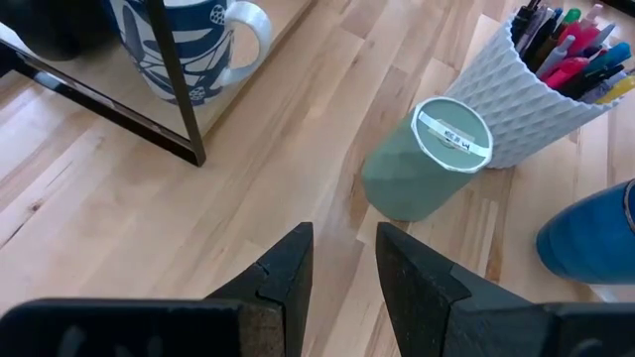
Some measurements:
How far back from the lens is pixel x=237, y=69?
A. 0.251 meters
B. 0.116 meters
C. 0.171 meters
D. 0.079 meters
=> A.
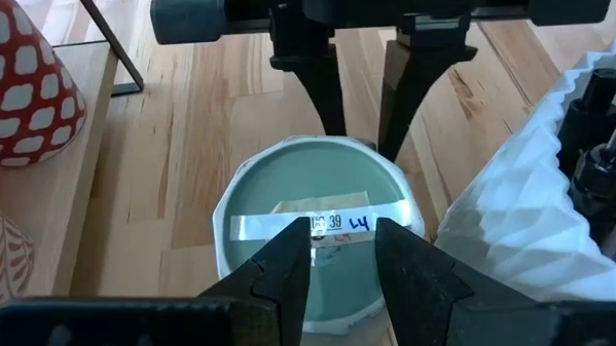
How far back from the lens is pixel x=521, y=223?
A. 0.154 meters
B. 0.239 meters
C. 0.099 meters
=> C.
